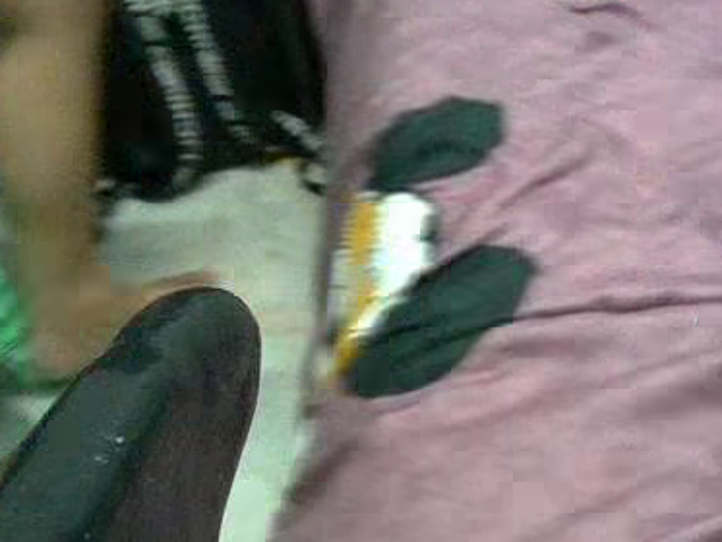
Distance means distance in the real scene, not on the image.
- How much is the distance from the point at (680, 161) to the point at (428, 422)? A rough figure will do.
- I get 22 centimeters.
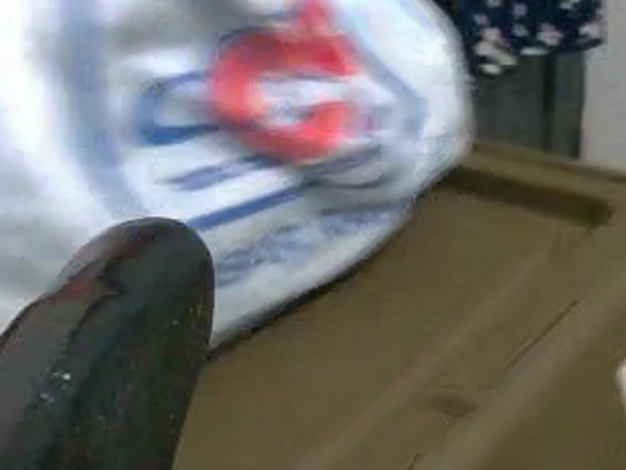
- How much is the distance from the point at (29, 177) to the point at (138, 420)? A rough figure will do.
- I get 21 centimeters.
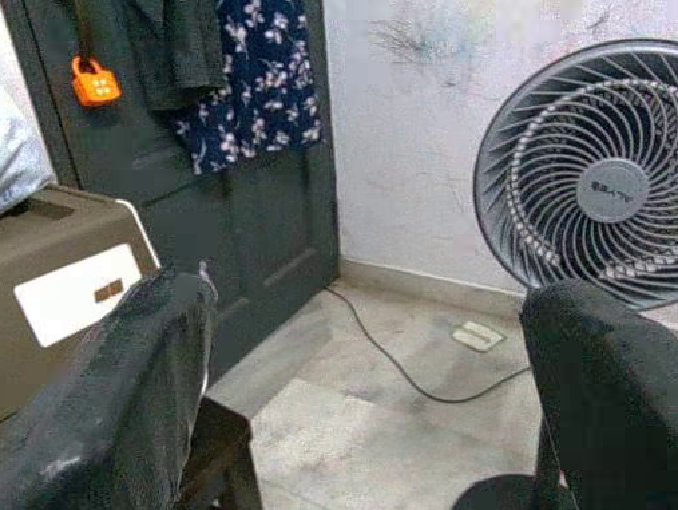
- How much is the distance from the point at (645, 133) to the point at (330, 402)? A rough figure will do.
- I get 86 centimeters.
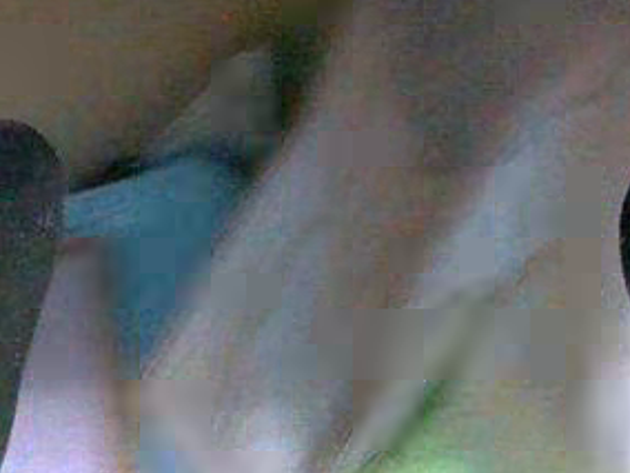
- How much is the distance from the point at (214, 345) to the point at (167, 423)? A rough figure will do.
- I get 5 centimeters.
